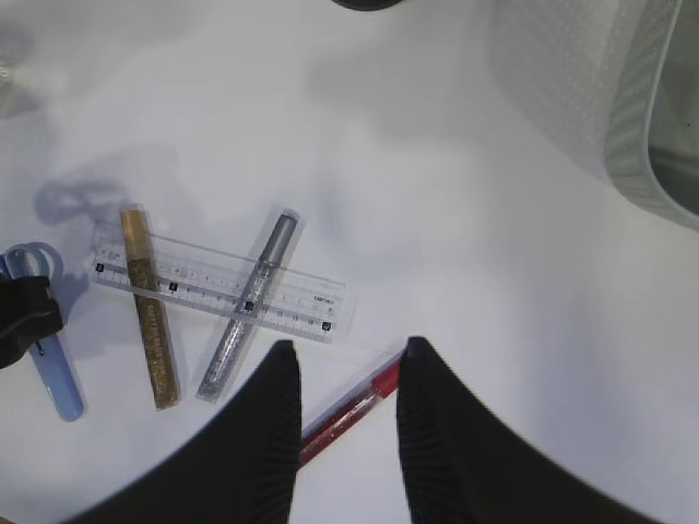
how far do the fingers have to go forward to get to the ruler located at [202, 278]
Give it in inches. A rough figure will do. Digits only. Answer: 8
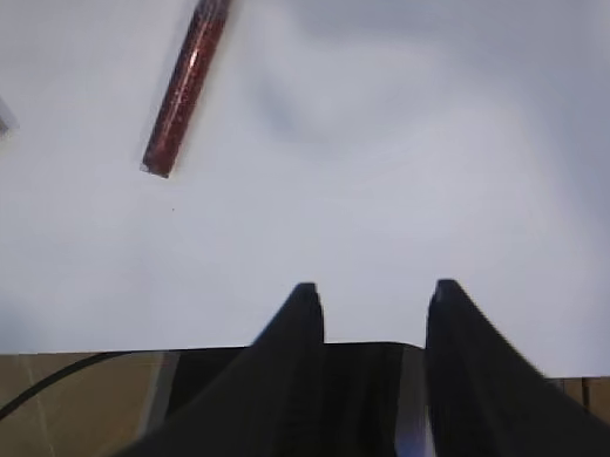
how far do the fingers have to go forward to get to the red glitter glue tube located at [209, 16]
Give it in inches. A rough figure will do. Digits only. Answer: 7
